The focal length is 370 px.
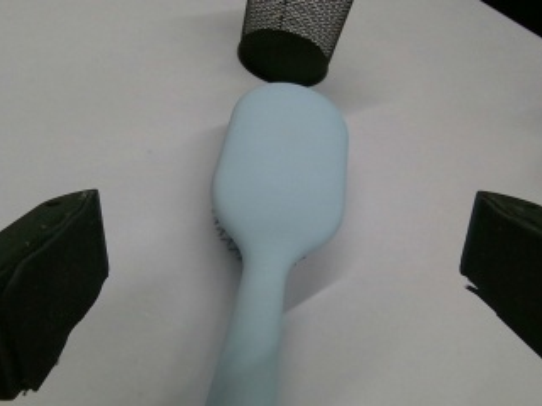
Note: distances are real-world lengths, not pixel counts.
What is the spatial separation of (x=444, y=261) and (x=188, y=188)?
0.546ft

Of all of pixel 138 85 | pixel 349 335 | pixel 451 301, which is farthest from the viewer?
pixel 138 85

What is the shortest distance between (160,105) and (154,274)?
0.135 metres

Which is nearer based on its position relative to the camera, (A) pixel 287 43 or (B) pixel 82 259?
(B) pixel 82 259

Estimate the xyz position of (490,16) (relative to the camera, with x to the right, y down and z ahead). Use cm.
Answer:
(30.3, -25.9, 51.3)

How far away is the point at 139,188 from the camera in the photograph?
217mm

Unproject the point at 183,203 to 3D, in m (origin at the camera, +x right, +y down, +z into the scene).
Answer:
(-0.052, 0.001, 0.217)

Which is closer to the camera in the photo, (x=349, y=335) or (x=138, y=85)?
(x=349, y=335)

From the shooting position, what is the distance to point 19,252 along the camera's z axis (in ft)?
0.206

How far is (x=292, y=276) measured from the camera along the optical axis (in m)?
0.204

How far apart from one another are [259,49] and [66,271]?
263 mm

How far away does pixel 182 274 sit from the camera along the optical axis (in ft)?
0.623

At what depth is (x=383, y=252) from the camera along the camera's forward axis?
0.747 feet

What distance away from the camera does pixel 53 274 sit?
70 mm

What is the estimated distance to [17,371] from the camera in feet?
0.202

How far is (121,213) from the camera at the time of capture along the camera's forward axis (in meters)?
0.204

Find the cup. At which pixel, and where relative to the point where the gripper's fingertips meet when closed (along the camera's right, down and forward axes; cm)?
[292, 38], offset (0.9, -12.8, 16.9)

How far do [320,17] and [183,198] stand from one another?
16.8 centimetres
